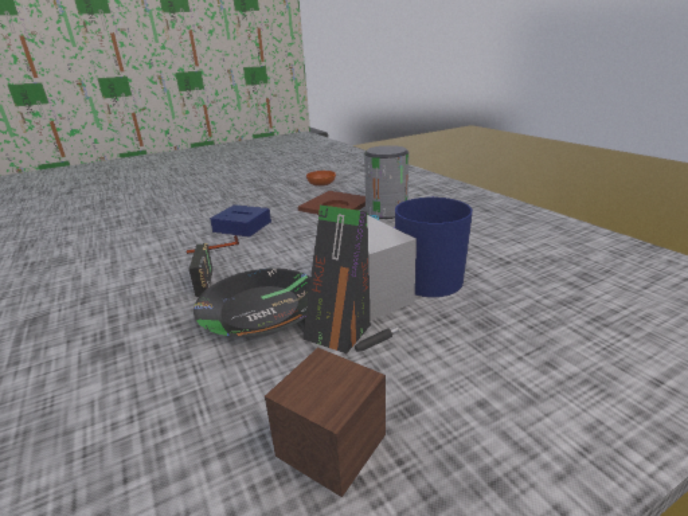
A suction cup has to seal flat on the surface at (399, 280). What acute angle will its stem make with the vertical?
~90 degrees
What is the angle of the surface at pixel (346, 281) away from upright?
~22 degrees
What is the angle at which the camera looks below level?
~27 degrees
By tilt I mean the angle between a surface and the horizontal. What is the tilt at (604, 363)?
~0 degrees
